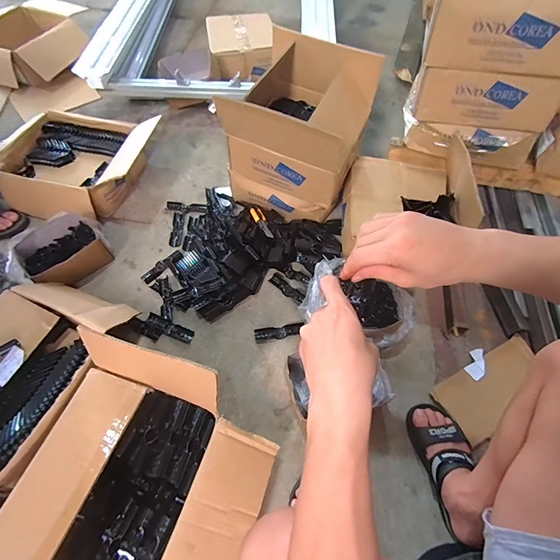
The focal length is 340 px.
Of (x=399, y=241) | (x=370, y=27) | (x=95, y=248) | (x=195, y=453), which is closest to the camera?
(x=399, y=241)

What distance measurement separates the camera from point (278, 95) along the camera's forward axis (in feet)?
3.246

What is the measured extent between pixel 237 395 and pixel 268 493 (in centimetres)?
20.8

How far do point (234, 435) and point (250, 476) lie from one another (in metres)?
0.079

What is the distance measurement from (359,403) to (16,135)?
1316 mm

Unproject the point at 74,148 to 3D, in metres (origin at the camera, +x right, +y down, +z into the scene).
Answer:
(-0.659, -0.424, 1.087)

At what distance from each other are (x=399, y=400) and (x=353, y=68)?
819 millimetres

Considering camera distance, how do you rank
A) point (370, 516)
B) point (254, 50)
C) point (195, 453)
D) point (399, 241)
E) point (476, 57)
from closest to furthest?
1. point (370, 516)
2. point (399, 241)
3. point (195, 453)
4. point (476, 57)
5. point (254, 50)

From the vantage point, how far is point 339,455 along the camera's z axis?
0.913ft

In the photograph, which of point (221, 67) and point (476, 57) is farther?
point (221, 67)

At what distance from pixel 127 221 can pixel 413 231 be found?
3.112 feet

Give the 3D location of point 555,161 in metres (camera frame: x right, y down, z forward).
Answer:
(0.729, -0.315, 0.896)

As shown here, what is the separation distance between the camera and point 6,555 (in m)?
0.512

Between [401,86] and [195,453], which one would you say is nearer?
[195,453]

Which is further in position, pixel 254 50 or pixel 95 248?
pixel 254 50

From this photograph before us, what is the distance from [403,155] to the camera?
1.005m

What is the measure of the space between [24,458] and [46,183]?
711 millimetres

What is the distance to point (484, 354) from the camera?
0.838 metres

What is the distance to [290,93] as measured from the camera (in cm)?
97.7

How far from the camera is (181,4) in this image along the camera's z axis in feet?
5.790

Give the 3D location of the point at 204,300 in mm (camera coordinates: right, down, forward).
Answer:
(-198, 53, 890)

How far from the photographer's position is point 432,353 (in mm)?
850

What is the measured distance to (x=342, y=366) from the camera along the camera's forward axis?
0.321 metres
